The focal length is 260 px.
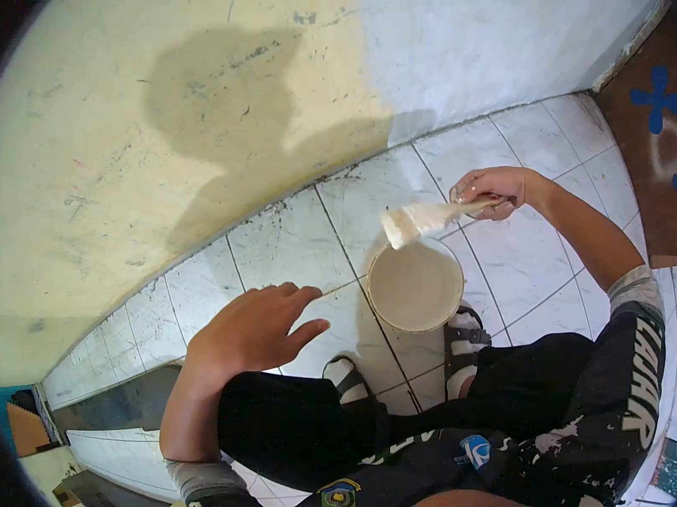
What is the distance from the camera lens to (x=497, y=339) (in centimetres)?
57.3

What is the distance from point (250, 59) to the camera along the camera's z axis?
264 millimetres

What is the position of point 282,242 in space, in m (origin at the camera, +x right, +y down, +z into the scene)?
(-0.151, -0.031, 0.697)

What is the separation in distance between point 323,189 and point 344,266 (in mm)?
220

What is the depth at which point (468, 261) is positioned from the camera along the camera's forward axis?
0.613m

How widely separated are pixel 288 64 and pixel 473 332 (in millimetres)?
662

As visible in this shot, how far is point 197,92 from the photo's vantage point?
10.66 inches

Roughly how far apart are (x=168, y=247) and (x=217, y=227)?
166 millimetres

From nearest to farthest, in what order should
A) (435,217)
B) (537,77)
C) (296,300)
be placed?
(296,300), (435,217), (537,77)

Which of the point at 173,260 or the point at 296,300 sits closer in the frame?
the point at 296,300

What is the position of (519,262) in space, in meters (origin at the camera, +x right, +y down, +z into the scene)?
(0.498, 0.026, 0.596)

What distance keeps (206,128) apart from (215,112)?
34 millimetres

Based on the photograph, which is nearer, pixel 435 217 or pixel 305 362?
pixel 435 217

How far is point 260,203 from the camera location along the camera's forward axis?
2.273 feet

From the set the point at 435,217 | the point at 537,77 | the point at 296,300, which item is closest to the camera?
the point at 296,300

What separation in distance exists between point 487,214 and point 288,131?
376 mm

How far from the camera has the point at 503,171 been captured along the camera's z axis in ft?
0.963

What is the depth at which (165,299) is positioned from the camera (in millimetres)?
753

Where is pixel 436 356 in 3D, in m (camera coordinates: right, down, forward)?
(0.255, 0.273, 0.612)

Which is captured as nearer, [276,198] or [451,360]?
[451,360]

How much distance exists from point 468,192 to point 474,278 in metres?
0.372

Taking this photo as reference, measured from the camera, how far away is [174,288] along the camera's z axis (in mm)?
757

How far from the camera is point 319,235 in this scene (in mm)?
684
